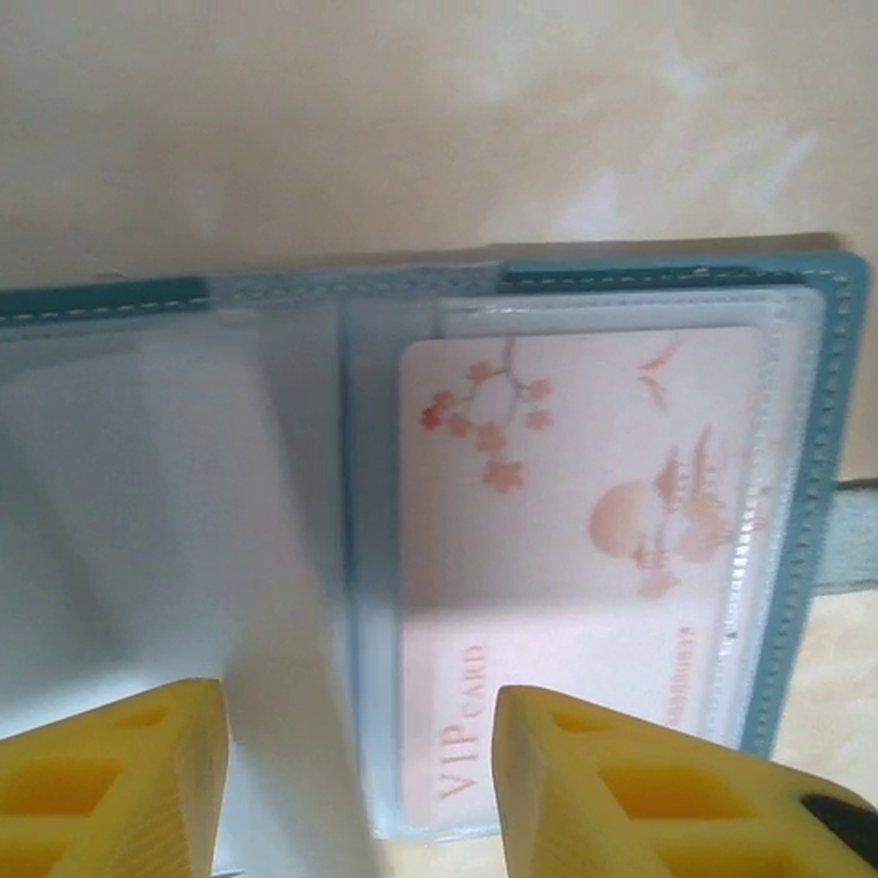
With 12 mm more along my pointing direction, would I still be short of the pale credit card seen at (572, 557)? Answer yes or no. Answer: yes
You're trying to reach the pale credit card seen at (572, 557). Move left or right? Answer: right
